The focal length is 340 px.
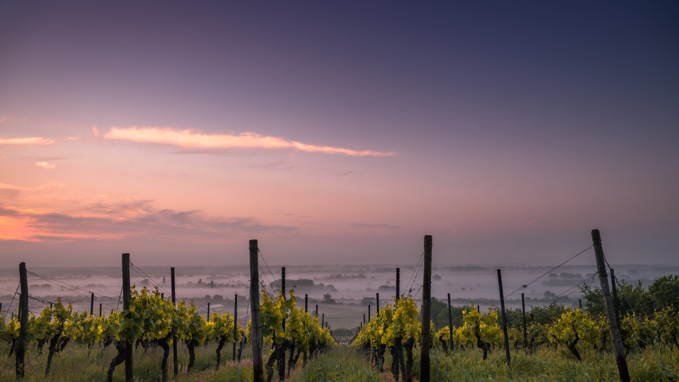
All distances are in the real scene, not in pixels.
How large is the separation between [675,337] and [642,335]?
178 centimetres

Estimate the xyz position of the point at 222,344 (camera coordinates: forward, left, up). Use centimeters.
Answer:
(2136, 742, -975)

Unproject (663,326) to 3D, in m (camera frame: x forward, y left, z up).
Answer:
(18.50, -17.77, -7.40)

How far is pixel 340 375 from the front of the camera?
36.8ft

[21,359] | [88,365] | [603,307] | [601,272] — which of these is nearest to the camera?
[601,272]

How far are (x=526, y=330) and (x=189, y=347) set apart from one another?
86.4 feet

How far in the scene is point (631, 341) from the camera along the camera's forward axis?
1986 centimetres

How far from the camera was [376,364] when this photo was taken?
18562 mm

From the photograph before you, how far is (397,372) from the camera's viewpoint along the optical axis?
15.4 metres

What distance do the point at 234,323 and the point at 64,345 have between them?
33.5 feet

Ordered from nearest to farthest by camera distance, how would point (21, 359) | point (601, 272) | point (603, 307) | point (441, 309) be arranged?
point (601, 272) → point (21, 359) → point (603, 307) → point (441, 309)

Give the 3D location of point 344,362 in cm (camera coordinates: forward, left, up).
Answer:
(1500, -23, -764)

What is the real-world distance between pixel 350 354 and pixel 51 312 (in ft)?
61.5

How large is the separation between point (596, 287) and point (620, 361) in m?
30.8

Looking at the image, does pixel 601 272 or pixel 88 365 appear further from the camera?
pixel 88 365

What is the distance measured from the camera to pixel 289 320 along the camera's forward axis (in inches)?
527

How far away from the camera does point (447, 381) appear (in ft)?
39.7

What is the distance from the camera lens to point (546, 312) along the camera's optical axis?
38.2 m

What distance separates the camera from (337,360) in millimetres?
15242

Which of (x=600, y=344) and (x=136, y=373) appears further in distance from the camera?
(x=600, y=344)

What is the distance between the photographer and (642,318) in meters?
21.8

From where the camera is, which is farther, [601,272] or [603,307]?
[603,307]

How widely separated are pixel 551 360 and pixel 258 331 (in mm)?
13687
